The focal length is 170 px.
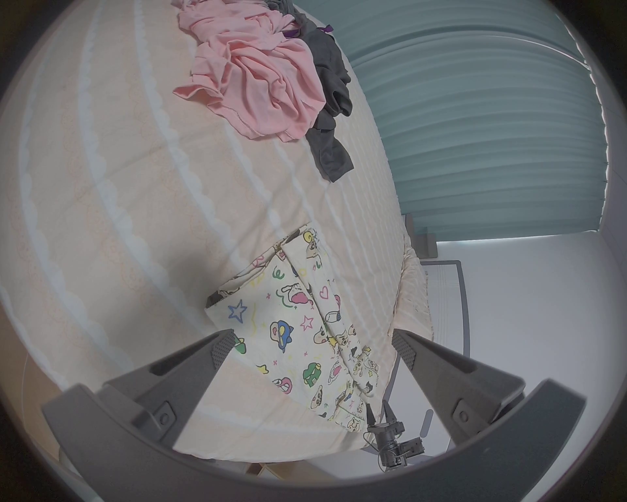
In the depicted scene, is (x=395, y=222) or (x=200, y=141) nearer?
(x=200, y=141)

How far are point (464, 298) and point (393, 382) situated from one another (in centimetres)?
78.9

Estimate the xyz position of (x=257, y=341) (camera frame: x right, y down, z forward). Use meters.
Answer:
(-0.066, 0.108, 0.182)

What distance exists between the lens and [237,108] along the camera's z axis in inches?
6.59

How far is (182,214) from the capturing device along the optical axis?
0.136 m

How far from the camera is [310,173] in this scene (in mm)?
301

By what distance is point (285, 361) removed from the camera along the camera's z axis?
0.216 meters

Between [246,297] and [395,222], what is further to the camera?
[395,222]

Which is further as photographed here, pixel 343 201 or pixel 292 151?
pixel 343 201

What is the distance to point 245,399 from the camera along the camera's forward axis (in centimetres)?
16.4

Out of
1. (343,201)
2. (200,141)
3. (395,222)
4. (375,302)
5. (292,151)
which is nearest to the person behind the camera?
(200,141)

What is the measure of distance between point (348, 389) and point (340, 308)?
0.219m

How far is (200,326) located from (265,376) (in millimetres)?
117

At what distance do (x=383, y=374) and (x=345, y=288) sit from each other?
66.1 centimetres

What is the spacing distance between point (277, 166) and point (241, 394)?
32.0 cm

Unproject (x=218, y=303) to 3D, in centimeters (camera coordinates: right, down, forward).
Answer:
(-9.2, 5.1, 14.9)

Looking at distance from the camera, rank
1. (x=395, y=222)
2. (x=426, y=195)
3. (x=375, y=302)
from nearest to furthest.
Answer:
(x=375, y=302) → (x=395, y=222) → (x=426, y=195)

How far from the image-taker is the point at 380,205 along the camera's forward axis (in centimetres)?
69.5

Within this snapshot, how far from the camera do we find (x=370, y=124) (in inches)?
30.86

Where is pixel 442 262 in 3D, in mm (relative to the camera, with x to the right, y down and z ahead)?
(1161, 99, 1277)

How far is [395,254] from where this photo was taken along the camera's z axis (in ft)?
2.830

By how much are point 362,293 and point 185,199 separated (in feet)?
1.454

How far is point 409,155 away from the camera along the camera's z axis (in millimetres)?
1134
